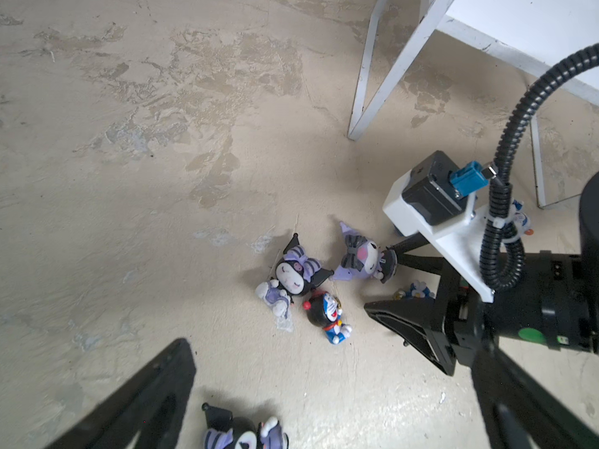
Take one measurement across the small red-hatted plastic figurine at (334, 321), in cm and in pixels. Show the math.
True size ≈ 4.8 cm
Edges: (311, 296), (349, 336)
Apparent size = sqrt((349 - 311)^2 + (336 - 296)^2) = 55 px
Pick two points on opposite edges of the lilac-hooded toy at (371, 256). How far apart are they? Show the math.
True size ≈ 4.9 cm
Edges: (346, 252), (396, 260)
Apparent size = sqrt((396 - 346)^2 + (260 - 252)^2) = 51 px
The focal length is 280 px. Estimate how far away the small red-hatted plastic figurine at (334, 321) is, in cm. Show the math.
Distance from the camera = focal length * true size / apparent size = 280 * 4.8 / 55 = 24.4 cm
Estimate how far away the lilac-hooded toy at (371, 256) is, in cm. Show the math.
Distance from the camera = focal length * true size / apparent size = 280 * 4.9 / 51 = 26.9 cm
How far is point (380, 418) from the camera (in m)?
0.249
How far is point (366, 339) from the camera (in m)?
0.267
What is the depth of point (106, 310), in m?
0.218
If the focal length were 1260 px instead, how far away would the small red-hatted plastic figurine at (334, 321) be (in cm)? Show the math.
Distance from the camera = focal length * true size / apparent size = 1260 * 4.8 / 55 = 110.0 cm
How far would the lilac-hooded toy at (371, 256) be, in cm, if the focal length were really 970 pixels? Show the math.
Distance from the camera = focal length * true size / apparent size = 970 * 4.9 / 51 = 93.2 cm
